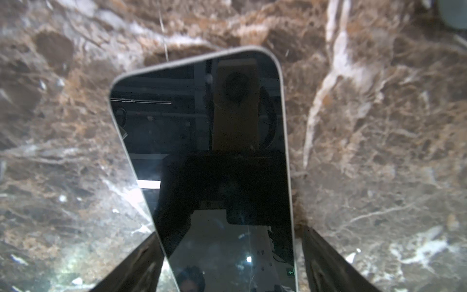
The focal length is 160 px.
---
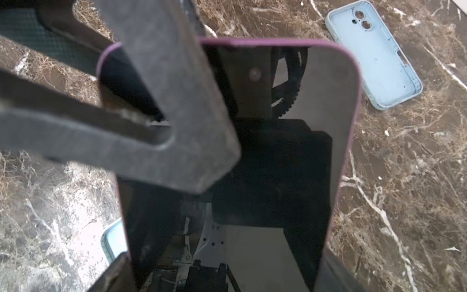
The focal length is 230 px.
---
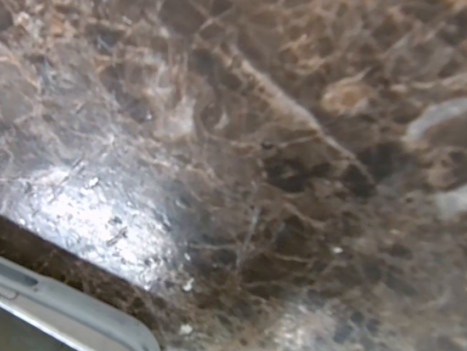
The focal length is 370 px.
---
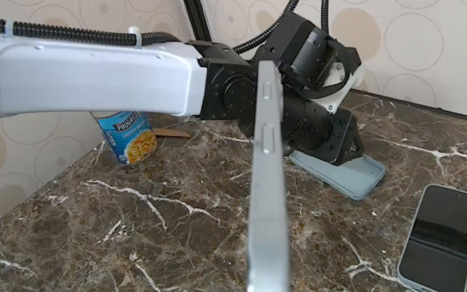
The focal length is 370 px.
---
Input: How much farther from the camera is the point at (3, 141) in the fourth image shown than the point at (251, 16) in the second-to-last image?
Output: 66.2cm
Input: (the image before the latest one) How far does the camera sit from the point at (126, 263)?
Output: approx. 9.8cm
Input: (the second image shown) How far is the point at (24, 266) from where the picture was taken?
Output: approx. 23.2cm
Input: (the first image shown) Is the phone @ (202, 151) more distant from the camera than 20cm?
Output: nope
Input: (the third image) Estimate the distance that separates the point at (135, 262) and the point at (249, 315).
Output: approx. 3.3cm
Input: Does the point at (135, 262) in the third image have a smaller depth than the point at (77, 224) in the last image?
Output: yep
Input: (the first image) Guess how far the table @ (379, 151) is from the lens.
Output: approx. 8.2cm
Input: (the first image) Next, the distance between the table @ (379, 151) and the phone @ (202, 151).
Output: approx. 8.8cm
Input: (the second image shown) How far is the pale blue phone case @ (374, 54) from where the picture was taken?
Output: approx. 32.6cm
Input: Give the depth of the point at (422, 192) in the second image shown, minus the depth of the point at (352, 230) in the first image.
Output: 19.5cm
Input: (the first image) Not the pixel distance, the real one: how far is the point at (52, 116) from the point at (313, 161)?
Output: approx. 12.9cm
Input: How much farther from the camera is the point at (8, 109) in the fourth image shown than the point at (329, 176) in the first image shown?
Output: 20.1cm
